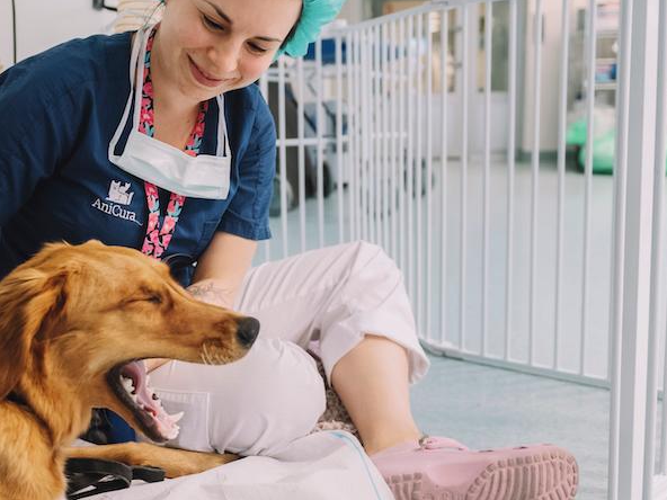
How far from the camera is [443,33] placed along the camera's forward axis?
2895 mm

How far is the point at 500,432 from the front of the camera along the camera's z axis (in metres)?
2.23

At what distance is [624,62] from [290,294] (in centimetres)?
80

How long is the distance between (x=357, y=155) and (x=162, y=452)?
2.10 m

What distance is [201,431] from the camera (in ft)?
5.47

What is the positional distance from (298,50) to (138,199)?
39cm

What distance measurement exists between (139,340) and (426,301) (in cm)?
208

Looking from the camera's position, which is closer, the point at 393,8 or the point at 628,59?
the point at 628,59

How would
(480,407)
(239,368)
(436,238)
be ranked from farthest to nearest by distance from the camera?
1. (436,238)
2. (480,407)
3. (239,368)

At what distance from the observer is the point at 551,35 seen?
9.86 metres

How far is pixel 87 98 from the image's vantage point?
1508 mm

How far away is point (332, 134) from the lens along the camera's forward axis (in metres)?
6.60

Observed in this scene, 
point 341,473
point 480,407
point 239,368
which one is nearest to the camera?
point 341,473

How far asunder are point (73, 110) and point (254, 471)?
2.12ft

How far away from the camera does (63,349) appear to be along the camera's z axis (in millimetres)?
1103

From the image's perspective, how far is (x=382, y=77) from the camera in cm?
322

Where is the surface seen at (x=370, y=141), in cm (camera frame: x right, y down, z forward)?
(12, -37, 331)

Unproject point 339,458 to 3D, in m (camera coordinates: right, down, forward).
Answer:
(0.01, 0.32, 1.44)

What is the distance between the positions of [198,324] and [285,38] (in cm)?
65

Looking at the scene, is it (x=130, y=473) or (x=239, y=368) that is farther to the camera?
(x=239, y=368)

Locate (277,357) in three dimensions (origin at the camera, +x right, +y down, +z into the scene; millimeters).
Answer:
(-101, 195, 1702)

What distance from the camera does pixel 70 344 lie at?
1.10 meters

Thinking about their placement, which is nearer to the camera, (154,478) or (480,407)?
(154,478)
